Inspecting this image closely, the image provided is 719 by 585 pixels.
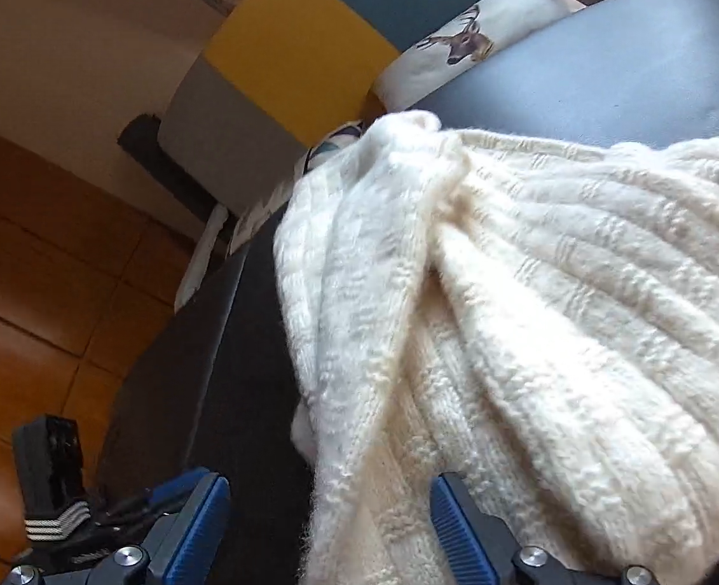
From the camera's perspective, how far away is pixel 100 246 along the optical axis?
1.373 meters

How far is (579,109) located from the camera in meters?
0.258

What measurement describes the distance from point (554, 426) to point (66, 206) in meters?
1.839

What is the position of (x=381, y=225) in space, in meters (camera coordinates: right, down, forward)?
(0.010, -0.031, 0.179)

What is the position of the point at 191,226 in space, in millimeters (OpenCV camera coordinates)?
(-764, -328, 1684)

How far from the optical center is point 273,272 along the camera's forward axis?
1.707 feet

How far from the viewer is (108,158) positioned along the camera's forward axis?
137.6 cm

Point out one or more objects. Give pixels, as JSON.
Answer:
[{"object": "sweater", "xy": [578, 334]}]

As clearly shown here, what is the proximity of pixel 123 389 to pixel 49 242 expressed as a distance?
729 millimetres

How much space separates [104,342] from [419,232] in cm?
144.1

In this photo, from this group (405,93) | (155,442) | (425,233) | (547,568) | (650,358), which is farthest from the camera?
(405,93)

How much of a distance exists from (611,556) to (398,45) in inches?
40.29

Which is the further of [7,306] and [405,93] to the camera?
[7,306]

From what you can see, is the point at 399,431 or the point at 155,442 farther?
the point at 155,442

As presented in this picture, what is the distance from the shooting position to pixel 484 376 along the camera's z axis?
0.387ft

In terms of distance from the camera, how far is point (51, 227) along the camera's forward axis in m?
1.233

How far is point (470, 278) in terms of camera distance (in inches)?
5.67

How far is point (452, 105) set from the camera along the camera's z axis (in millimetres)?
404
